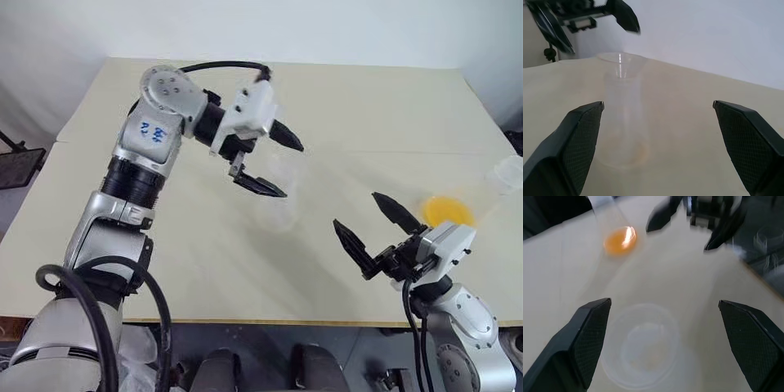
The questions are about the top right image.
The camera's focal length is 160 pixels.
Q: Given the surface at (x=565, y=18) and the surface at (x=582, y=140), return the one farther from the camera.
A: the surface at (x=565, y=18)
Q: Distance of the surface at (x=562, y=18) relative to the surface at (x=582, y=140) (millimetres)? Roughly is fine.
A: ~191 millimeters
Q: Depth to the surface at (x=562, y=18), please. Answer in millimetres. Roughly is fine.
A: ~197 millimeters
